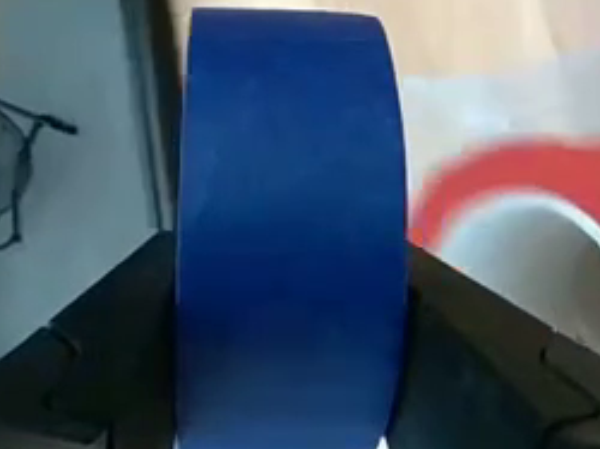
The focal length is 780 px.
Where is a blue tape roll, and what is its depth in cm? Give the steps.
Pixel: (289, 231)
Edges: (178, 236), (404, 236)
Size in the image = 404 - 178 = 226 px
True size ≈ 2.4 cm
Distance = focal length * true size / size in the image = 780 * 2.4 / 226 = 8.3 cm
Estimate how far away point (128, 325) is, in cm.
7.5
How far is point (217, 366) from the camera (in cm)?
8.5
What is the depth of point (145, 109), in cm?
40.4
